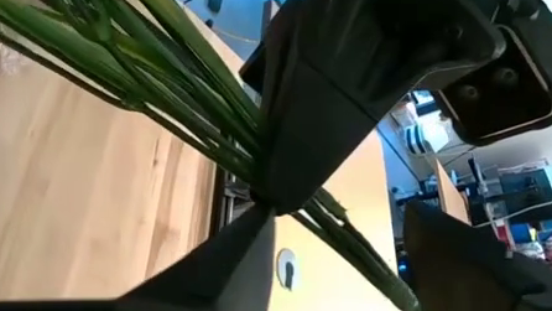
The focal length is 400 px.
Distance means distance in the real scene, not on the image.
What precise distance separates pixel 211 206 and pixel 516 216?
10.517 feet

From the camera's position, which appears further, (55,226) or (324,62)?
(55,226)

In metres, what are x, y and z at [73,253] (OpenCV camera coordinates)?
(-0.201, 0.098, 0.417)

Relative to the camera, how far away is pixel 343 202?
1.037 meters

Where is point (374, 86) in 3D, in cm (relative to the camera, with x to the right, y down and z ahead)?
(2.8, -1.9, 11.1)

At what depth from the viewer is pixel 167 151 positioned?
564 millimetres

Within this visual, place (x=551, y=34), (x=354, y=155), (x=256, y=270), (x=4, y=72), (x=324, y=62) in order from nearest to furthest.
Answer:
(x=256, y=270) → (x=324, y=62) → (x=551, y=34) → (x=4, y=72) → (x=354, y=155)

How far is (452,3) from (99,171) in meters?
0.438

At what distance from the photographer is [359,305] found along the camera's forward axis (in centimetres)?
96.2

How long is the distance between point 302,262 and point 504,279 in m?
0.753

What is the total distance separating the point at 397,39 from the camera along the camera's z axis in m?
0.116

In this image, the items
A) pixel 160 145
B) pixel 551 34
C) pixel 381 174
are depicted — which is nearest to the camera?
pixel 551 34

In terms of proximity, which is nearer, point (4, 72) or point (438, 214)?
point (438, 214)

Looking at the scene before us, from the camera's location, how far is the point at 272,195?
0.107 m

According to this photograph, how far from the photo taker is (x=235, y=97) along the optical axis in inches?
4.56

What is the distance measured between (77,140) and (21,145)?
0.192ft

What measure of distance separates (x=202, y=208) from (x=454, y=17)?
0.517 metres

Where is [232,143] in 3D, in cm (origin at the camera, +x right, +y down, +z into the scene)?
(-1.2, -0.4, 11.6)

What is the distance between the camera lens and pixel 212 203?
2.005 feet

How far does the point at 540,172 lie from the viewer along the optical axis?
3.210 metres

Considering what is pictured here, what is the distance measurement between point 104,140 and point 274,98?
0.416 metres

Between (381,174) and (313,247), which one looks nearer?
(313,247)

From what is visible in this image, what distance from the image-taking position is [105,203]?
46.2cm
